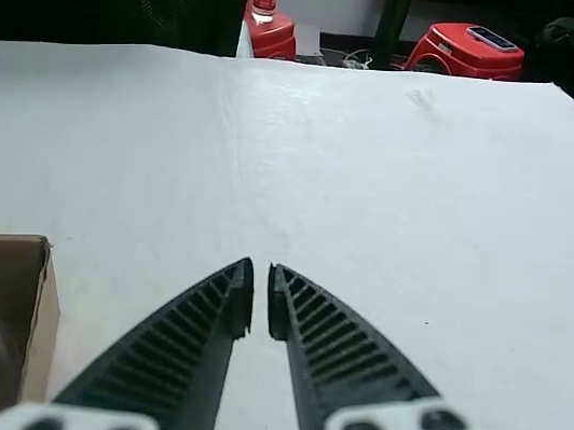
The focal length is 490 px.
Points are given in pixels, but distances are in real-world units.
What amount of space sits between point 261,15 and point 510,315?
114.1cm

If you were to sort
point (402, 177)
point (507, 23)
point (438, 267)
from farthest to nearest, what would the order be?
1. point (507, 23)
2. point (402, 177)
3. point (438, 267)

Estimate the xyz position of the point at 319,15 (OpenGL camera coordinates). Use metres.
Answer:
(0.132, 0.801, -1.933)

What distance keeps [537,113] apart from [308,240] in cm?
31.0

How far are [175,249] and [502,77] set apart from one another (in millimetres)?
1337

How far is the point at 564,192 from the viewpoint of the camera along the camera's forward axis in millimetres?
376

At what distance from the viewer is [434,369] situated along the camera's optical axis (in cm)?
24.1

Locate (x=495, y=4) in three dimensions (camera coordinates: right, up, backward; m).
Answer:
(0.802, 0.809, -1.860)

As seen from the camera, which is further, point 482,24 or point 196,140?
point 482,24

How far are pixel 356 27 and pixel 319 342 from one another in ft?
6.762

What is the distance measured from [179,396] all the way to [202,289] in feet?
0.131

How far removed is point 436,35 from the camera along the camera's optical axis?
1385 millimetres

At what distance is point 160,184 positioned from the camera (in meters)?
0.301

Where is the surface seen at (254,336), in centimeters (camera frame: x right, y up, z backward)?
(-1.6, -5.9, -23.6)

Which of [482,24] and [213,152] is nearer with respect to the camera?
[213,152]

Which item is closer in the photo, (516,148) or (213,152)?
(213,152)

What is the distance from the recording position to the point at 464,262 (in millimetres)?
300

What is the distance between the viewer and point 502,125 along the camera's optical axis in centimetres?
43.8

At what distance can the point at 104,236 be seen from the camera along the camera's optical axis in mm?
264

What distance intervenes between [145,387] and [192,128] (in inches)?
11.01

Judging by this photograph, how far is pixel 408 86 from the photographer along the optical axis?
1.505 ft

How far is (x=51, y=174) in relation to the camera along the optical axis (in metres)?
0.292

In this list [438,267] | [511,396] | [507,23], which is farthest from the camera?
[507,23]
